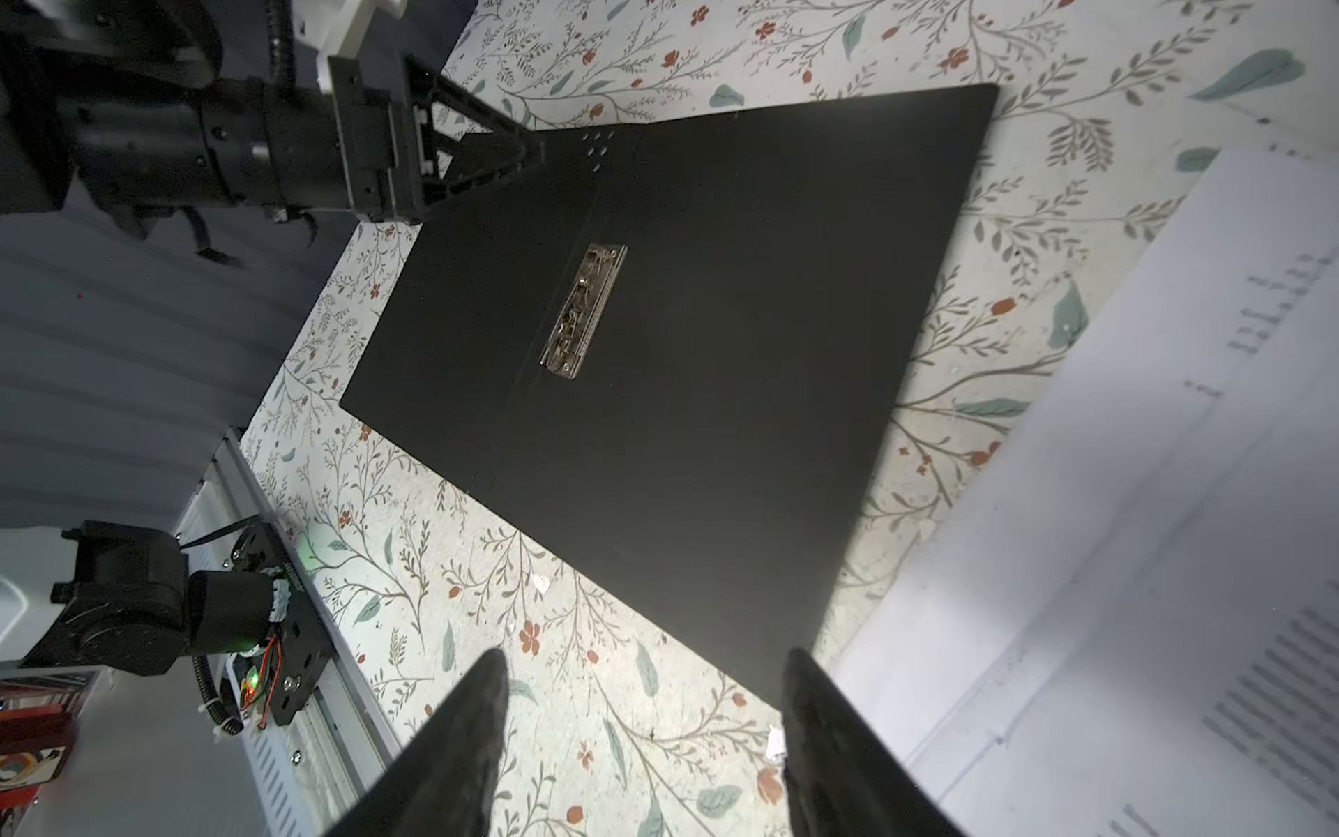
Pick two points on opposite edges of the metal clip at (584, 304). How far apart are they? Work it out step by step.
Actual size ≈ 10.0 cm
Edge pixels: (555, 374), (610, 246)
Size in pixels = √((610 - 555)² + (374 - 246)²) = 139 px
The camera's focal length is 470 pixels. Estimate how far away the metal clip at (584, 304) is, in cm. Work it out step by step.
Distance from the camera = focal length × actual size / size in pixels = 470 × 10.0 / 139 = 33.8 cm
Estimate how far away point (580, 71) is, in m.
0.45
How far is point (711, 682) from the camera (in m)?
0.23
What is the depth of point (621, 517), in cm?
28.2
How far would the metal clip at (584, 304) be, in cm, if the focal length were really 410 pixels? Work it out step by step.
Distance from the camera = focal length × actual size / size in pixels = 410 × 10.0 / 139 = 29.5 cm
